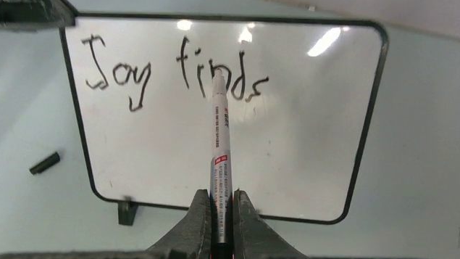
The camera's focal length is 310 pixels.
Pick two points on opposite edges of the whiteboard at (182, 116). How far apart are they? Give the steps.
True span ≈ 30.6 cm
Endpoints: (76, 114), (369, 122)
Span in pixels = √((369 - 76)² + (122 - 114)²) = 293 px
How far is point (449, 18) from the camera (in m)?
0.485
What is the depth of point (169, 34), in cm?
29.7
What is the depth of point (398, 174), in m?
0.387
